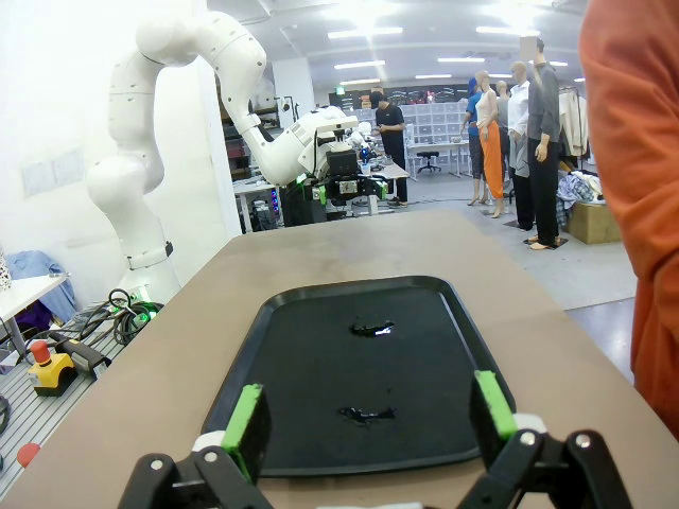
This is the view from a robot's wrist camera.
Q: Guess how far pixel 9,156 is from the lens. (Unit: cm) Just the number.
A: 179.3
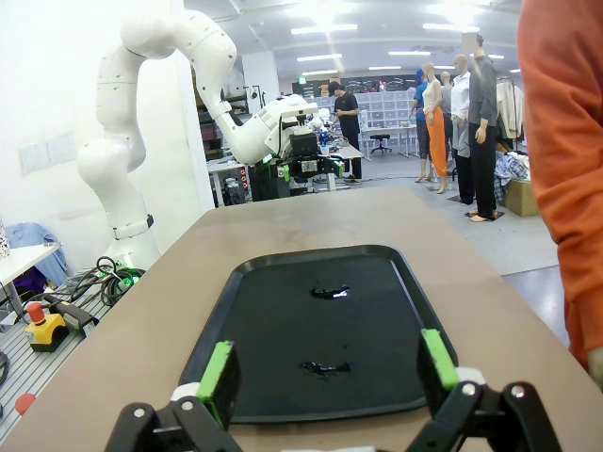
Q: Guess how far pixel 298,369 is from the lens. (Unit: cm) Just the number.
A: 30.3
